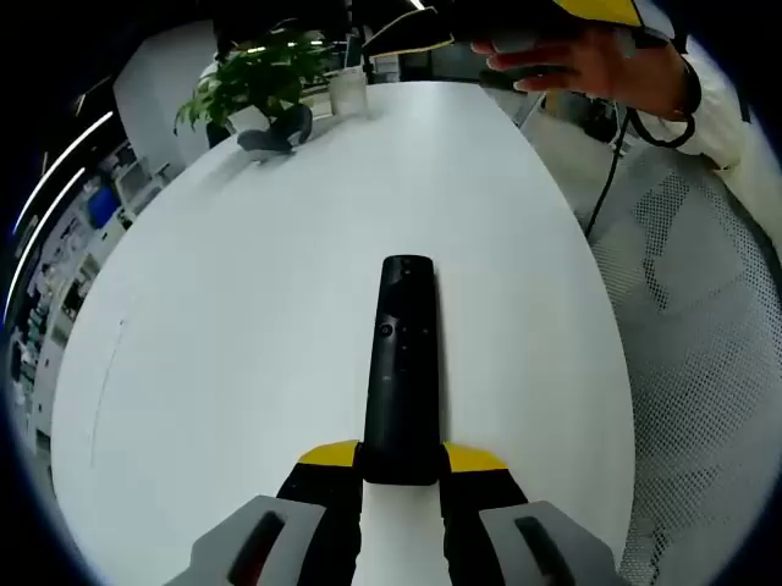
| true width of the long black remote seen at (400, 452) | 3.4 cm |
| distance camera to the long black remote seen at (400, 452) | 10.7 cm |
